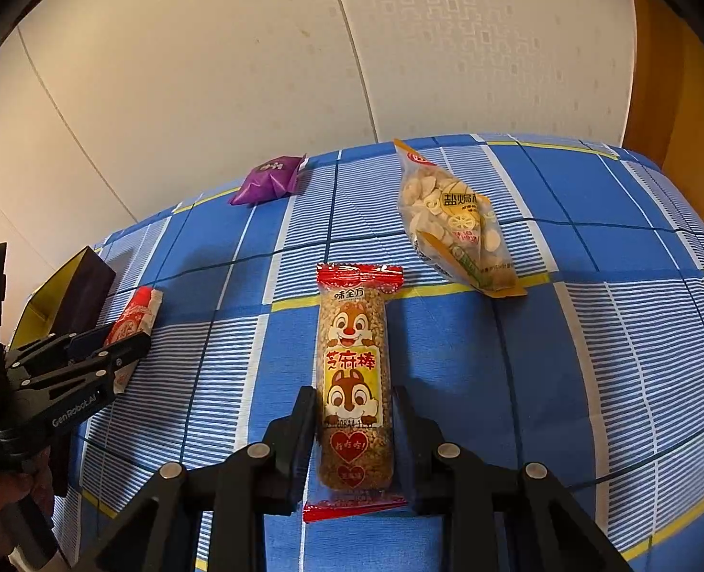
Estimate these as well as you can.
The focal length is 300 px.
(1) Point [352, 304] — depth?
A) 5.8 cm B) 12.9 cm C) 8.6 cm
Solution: B)
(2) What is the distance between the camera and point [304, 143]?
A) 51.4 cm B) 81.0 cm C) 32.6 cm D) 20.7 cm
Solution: C)
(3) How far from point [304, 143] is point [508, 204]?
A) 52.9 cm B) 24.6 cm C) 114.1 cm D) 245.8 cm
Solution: B)
